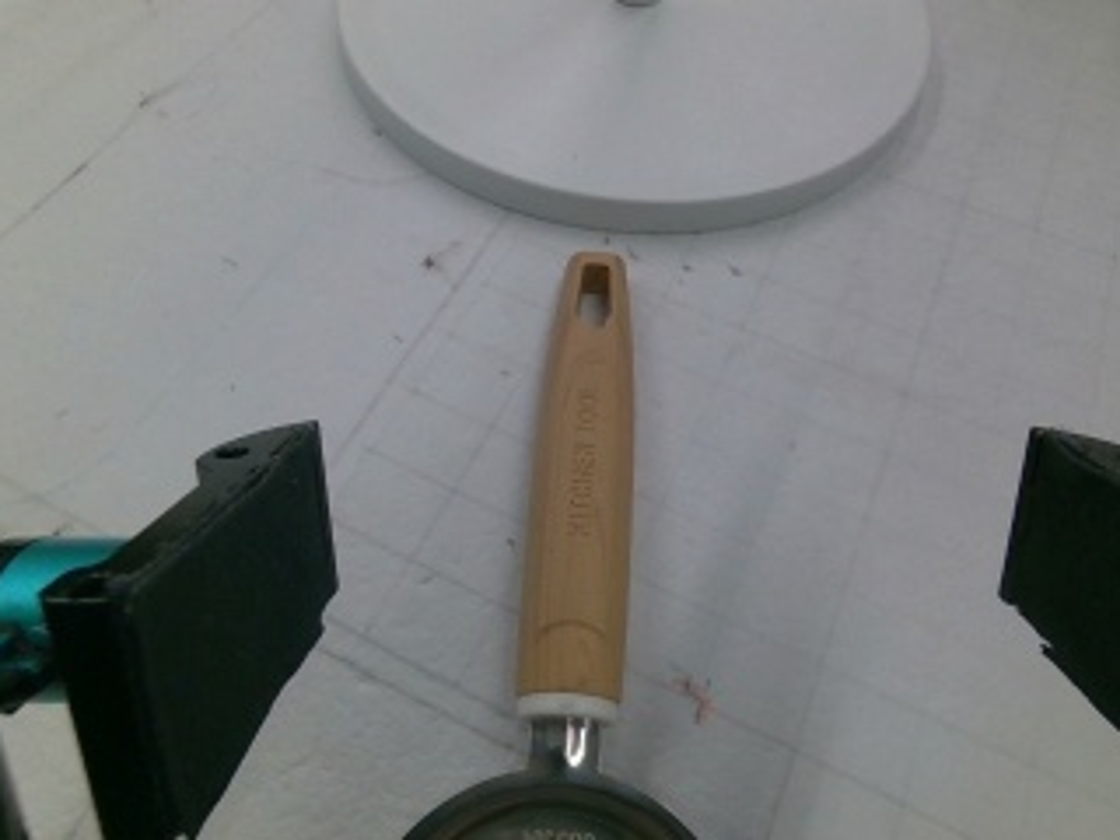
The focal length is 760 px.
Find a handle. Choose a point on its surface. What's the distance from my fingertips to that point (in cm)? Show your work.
Where the fingertips would meet: pixel (656, 470), depth ≈ 11.4 cm
Handle: pixel (579, 547), depth ≈ 16.0 cm
Ahead = object depth - fingertip depth = 16.0 - 11.4 = 4.6 cm
Right of the fingertips ≈ -1.2 cm
Down from the fingertips ≈ 1.9 cm
Distance = sqrt(ahead^2 + right^2 + down^2) = sqrt(4.6^2 + (-1.2)^2 + 1.9^2) = 5.1 cm
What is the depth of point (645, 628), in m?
0.17
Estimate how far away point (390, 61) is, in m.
0.24
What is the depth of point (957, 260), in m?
0.23
